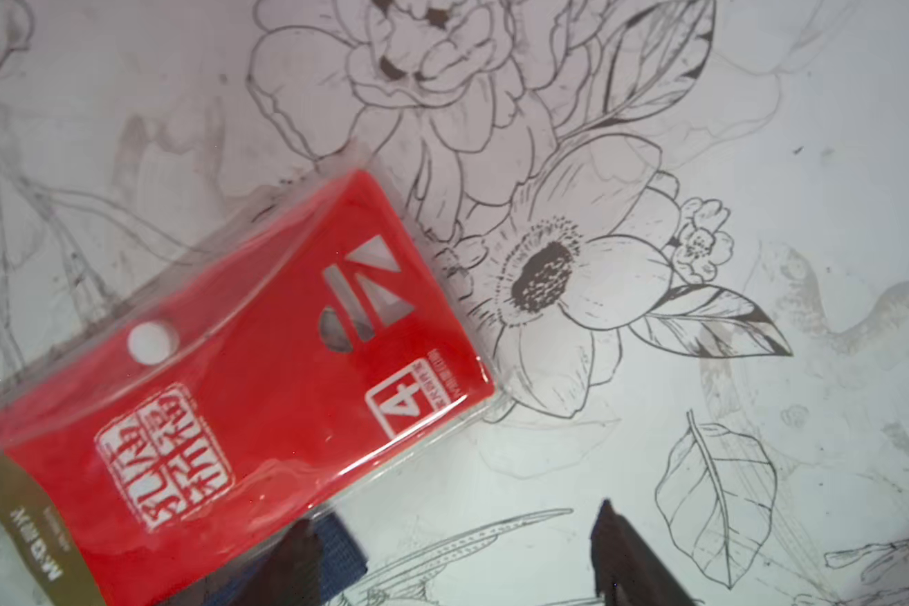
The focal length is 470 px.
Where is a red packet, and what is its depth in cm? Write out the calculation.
Position in the image: (139, 470)
Endpoints: (15, 543), (434, 276)
Size in pixels = sqrt((434 - 15)**2 + (543 - 276)**2) = 497 px
Actual size ~ 16.3 cm
Depth = focal length * actual size / size in pixels = 470 * 16.3 / 497 = 15.4 cm
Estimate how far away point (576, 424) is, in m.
0.154
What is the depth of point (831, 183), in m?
0.144
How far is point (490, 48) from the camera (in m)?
0.141
